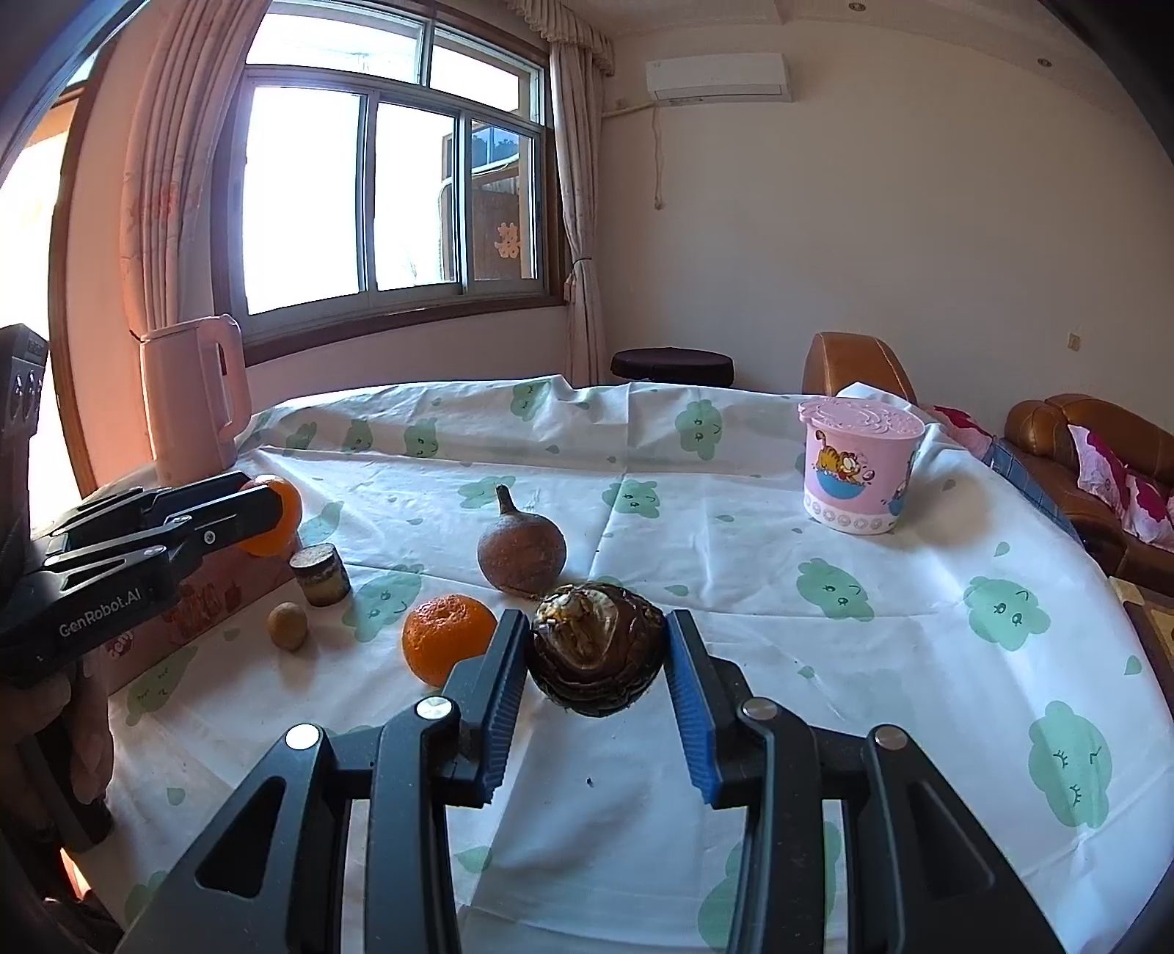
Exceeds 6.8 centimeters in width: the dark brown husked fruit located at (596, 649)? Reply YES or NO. NO
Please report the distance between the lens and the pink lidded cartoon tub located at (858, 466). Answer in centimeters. approx. 27.4 centimeters
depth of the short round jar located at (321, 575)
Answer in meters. approx. 0.229 meters
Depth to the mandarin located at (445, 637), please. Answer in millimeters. approx. 176 millimeters
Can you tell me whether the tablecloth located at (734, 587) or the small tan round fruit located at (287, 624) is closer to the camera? the small tan round fruit
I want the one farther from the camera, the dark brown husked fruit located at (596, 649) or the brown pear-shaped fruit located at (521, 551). the brown pear-shaped fruit
